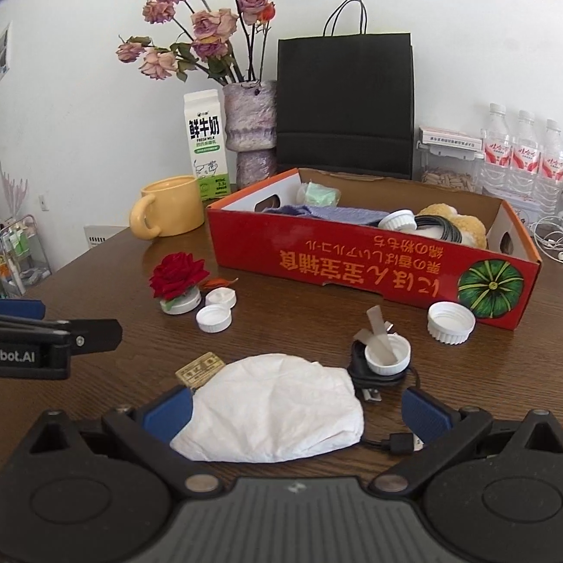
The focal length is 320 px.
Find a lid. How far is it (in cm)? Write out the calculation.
Location: (183, 302)
Edge pixels: (162, 311), (201, 295)
Apparent size = √((201 - 162)² + (311 - 295)²) = 42 px
Real size ≈ 4.0 cm
Depth = focal length · real size / apparent size = 320 · 4.0 / 42 = 30.5 cm
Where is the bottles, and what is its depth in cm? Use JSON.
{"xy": [523, 160], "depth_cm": 44.4}
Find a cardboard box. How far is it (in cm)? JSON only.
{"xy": [373, 264], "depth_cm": 27.7}
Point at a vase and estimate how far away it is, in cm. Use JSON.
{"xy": [252, 130], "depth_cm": 55.5}
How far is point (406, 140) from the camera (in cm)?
47.1
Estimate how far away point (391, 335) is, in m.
0.21
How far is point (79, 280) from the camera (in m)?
0.37
